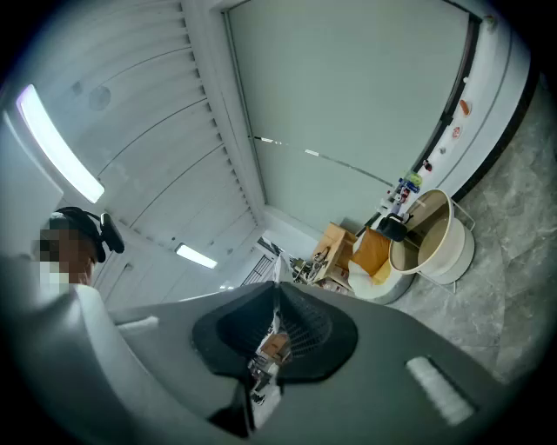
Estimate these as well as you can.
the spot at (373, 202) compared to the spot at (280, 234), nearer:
The spot at (373, 202)
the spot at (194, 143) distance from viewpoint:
1.5 meters
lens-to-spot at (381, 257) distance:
1.2 meters
